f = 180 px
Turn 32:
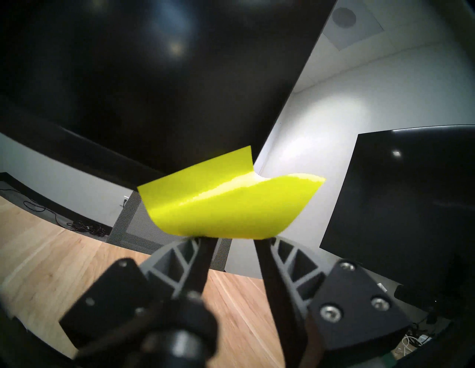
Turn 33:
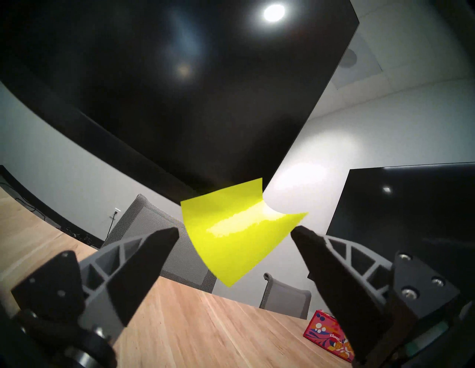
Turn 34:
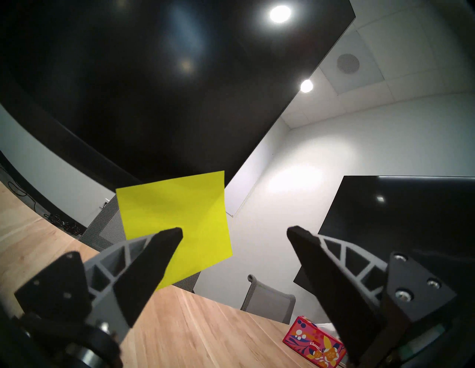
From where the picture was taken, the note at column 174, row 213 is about 125 mm away.
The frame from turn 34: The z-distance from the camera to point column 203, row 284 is 2178 mm.
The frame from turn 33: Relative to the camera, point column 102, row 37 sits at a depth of 68 mm.
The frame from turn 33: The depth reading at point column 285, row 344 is 483 mm.
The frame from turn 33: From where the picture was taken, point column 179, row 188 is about 117 mm away.
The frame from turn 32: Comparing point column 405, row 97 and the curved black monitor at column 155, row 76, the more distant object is point column 405, row 97.
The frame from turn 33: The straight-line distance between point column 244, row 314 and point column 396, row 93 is 2423 mm.
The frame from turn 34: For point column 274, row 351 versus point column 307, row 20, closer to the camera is point column 307, row 20.
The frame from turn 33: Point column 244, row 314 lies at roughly 591 mm from the camera.
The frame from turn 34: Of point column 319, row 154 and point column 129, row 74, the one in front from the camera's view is point column 129, row 74.
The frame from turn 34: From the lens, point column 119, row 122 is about 89 mm away.
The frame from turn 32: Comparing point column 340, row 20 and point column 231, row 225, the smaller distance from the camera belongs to point column 231, row 225.
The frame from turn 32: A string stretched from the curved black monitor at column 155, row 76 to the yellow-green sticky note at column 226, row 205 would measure 72 mm.
